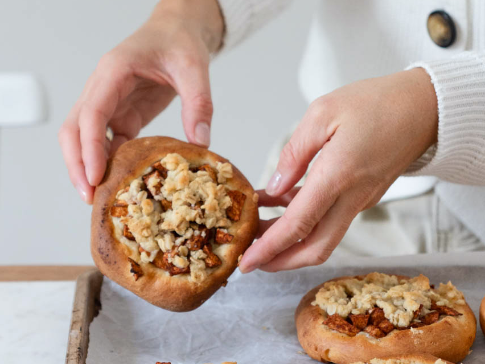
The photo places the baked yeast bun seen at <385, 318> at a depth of 100.4 centimetres.
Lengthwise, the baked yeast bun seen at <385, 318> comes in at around 11.6 centimetres.
